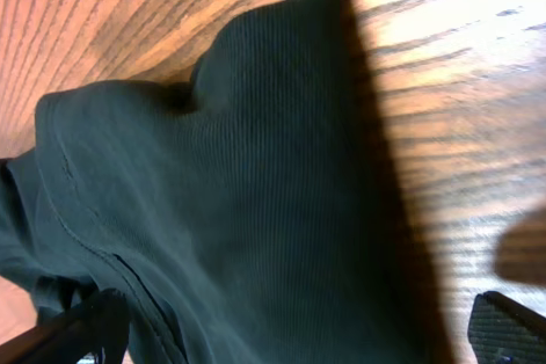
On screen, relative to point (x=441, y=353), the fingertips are higher.
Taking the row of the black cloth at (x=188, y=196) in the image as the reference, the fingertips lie below it.
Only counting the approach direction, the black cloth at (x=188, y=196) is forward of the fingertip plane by 2.5 centimetres.
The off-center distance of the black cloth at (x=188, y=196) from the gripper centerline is 3.2 centimetres left.
